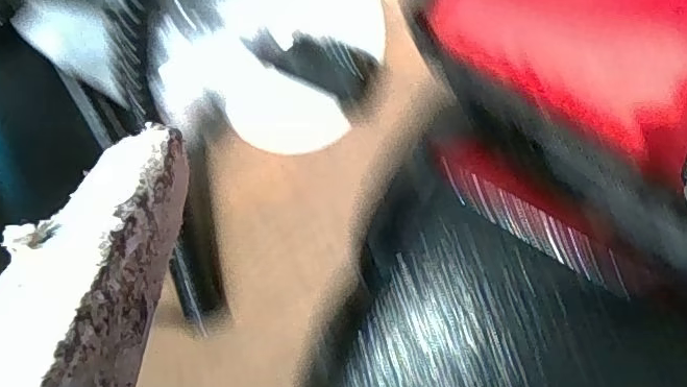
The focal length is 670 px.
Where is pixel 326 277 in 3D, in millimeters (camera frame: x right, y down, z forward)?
(-10, 47, 374)

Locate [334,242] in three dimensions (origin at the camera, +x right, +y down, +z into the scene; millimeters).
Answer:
(-6, 27, 368)

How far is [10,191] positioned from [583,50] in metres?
0.267

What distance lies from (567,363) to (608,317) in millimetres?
28

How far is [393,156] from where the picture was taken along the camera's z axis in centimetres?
34.2

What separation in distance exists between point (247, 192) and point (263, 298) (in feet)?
0.211

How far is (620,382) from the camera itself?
0.298 meters

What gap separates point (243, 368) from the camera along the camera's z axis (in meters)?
0.422

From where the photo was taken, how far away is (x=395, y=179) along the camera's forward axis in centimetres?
34.3

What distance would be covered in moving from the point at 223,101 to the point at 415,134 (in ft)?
0.381

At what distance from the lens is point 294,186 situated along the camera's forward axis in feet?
1.227

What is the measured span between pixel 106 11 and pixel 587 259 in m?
0.272

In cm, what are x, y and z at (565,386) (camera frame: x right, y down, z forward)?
(10.1, 8.8, 30.2)

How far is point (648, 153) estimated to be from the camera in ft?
0.895

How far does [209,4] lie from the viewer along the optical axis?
14.26 inches

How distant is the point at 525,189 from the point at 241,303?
193mm

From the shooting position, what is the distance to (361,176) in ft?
1.158

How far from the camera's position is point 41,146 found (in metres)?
0.340
